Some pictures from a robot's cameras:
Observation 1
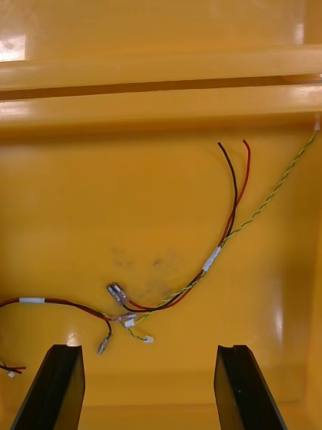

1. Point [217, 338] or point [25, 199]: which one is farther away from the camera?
point [217, 338]
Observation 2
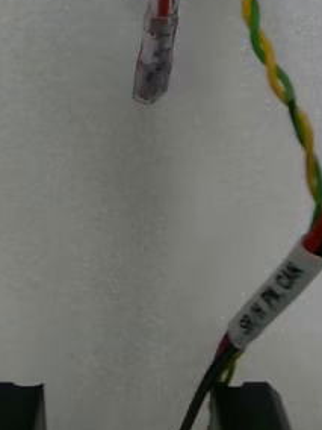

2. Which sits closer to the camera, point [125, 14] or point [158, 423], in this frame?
point [125, 14]
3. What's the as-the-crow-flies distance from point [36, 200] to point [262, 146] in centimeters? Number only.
4.8
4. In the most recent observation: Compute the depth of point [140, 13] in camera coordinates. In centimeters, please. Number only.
10.7
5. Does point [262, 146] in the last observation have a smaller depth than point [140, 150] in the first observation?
Yep
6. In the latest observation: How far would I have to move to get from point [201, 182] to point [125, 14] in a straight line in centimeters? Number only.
3.7
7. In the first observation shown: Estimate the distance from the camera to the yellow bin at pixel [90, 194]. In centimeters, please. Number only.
24.1
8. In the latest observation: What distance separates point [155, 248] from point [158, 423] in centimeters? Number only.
4.8
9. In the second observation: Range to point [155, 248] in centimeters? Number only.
13.1
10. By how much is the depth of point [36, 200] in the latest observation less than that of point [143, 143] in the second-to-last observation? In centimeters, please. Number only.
10.5
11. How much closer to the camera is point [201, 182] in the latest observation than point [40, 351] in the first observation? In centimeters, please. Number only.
15.4
